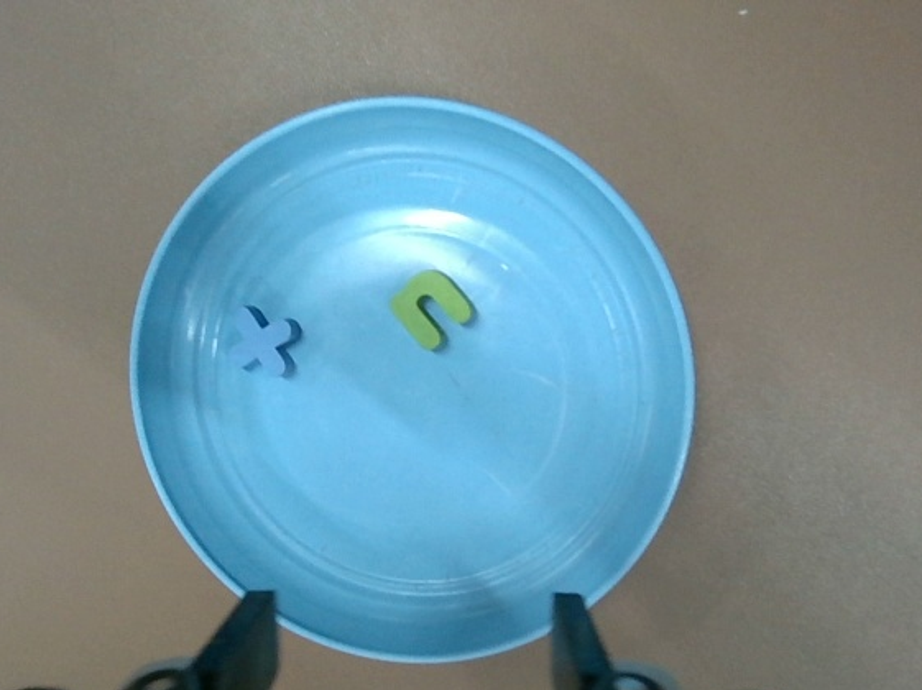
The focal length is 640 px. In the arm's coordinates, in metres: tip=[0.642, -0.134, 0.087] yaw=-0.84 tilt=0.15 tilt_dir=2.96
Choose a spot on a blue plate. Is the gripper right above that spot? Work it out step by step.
Blue plate: pixel (416, 492)
Going straight down, the gripper lands at: (451, 520)
Offset right in the image ≈ -0.014 m
Offset up in the image ≈ 0.011 m
Image right, in the arm's axes = (cos(yaw), sin(yaw)) = (cos(-0.84), sin(-0.84)) = (0.667, -0.745)
Image up, in the arm's axes = (-sin(yaw), cos(yaw)) = (0.745, 0.667)
Move = offset right × image right + offset up × image up = -0.014 × (0.667, -0.745) + 0.011 × (0.745, 0.667) = (-0.001, 0.018) m
Target = tip + move = (0.642, -0.134) + (-0.001, 0.018) = (0.641, -0.116) m
Distance to move = √((-0.001)² + 0.018²) = 0.018 m
Lined up (within 0.02 m)? 0.018 < 0.02, so yes
